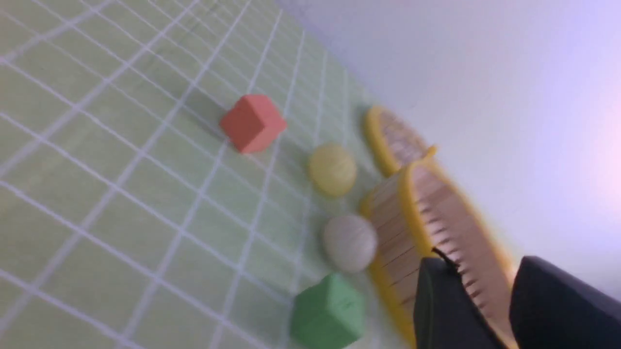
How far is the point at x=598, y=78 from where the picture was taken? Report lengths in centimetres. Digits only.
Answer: 76.9
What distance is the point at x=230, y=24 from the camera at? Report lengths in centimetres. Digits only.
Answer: 51.9
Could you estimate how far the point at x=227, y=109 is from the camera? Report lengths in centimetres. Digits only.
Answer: 39.5
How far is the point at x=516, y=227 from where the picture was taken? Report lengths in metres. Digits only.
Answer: 0.988
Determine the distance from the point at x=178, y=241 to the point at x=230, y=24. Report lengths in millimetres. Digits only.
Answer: 339
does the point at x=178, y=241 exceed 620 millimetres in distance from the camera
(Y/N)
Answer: N
